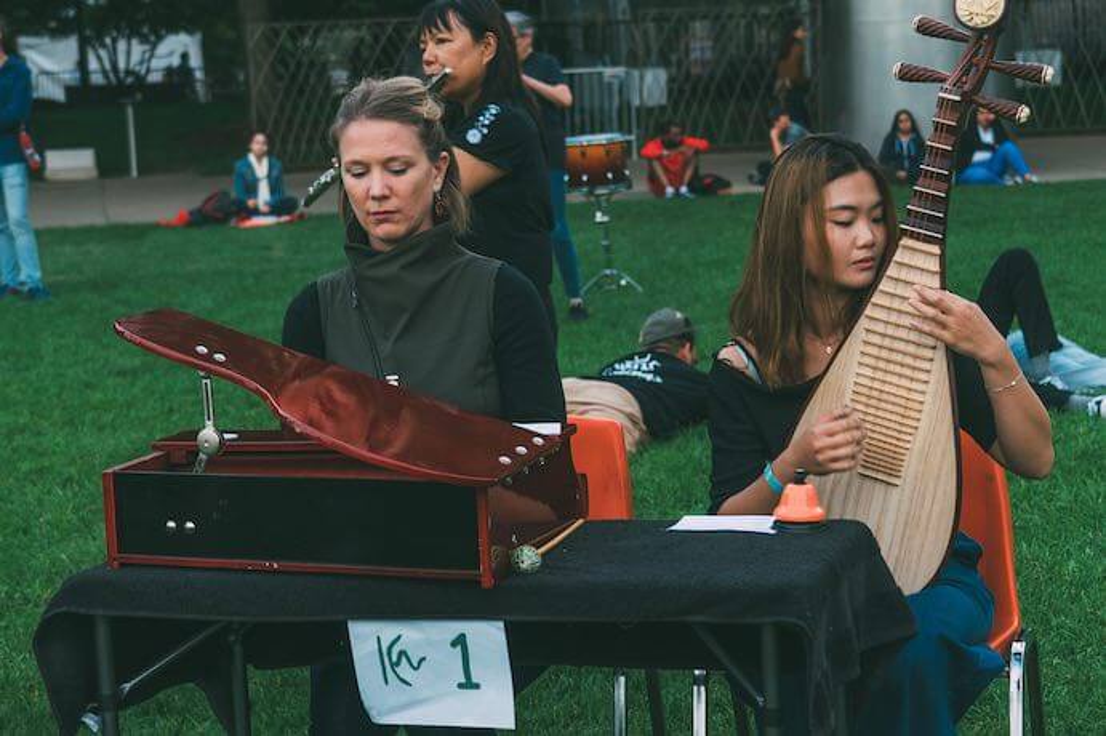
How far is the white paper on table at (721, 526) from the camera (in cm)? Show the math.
Endpoints: (668, 527), (776, 530)
Real span ~ 17.4 cm
Apparent span = sqrt((776 - 668)**2 + (530 - 527)**2) = 108 px
Focal length ~ 2870 px
Distance = focal length * real span / apparent span = 2870 * 17.4 / 108 = 462.4 cm
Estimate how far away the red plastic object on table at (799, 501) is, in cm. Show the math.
Endpoints: (800, 469), (800, 525)
Real span ~ 8.8 cm
Apparent span = 525 - 469 = 56 px
Distance = focal length * real span / apparent span = 2870 * 8.8 / 56 = 451.0 cm
